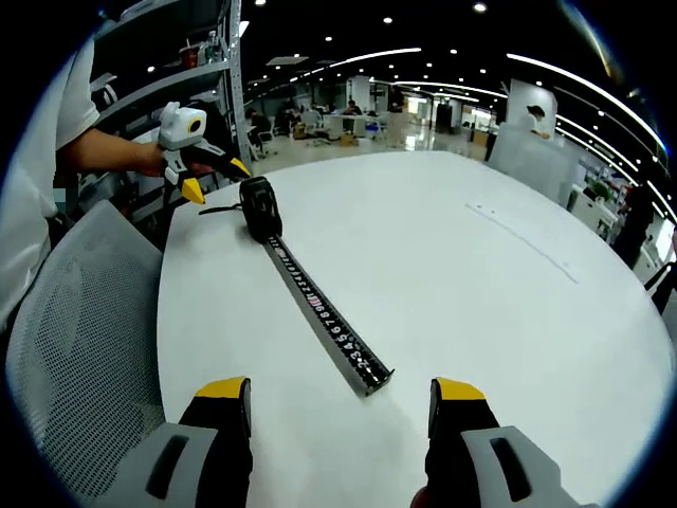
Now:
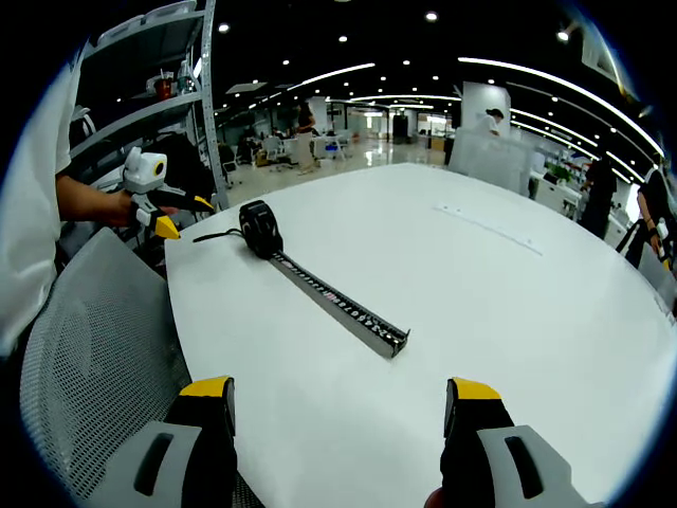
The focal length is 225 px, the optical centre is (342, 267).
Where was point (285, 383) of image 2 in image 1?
hidden
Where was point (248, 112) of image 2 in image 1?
[288, 85]
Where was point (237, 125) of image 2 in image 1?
[277, 97]
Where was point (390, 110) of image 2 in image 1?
[435, 98]
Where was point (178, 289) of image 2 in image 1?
[171, 265]
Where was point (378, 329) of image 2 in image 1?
[357, 357]
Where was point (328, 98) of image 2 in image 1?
[372, 79]
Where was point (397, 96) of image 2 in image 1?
[442, 85]
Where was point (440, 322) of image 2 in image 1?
[438, 360]
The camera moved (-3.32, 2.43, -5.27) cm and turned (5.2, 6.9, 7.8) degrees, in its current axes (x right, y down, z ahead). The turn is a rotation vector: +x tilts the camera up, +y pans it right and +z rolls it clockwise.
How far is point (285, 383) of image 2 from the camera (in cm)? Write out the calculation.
Same point in image 1: hidden, so can't triangulate
Estimated depth ≈ 17.4 cm
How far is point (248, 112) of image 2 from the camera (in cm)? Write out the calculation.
Same point in image 1: (288, 85)
Lens distortion: too large to triangulate
Estimated depth ≈ 459.4 cm
